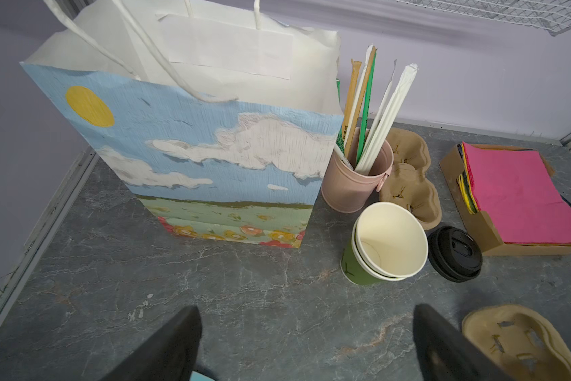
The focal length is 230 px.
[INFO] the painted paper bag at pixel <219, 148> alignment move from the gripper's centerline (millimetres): left by 65 and up by 33
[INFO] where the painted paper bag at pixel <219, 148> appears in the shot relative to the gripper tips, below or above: above
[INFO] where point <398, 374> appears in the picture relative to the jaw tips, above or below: below
